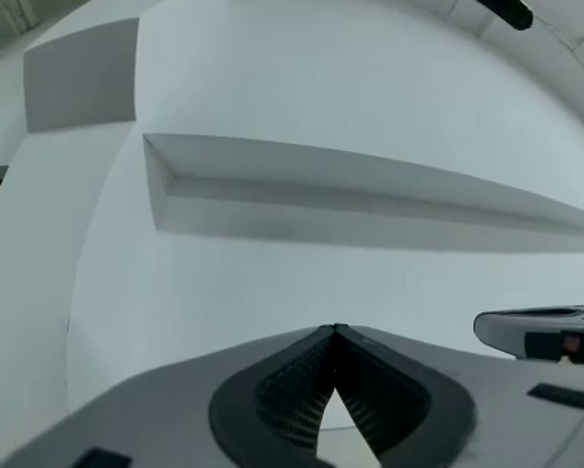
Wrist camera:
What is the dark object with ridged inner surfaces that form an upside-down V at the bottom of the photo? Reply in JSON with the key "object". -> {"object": "gripper fingers"}
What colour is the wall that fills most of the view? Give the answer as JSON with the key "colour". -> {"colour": "white"}
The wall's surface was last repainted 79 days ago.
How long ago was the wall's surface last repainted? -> 79 days ago
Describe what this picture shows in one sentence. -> A wide-angle view from a gripper's camera shows a pale wall with a long recess in it, with the dark gripper jaws at the bottom edge.
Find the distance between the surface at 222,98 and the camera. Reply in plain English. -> The surface at 222,98 sits 16.4in from the camera.
